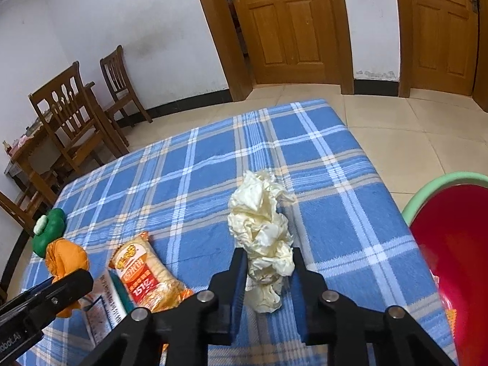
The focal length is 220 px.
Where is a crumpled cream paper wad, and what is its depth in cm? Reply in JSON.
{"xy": [261, 222], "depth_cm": 11.6}
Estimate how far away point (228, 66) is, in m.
1.52
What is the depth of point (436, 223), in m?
0.22
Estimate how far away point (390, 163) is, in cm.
92.7
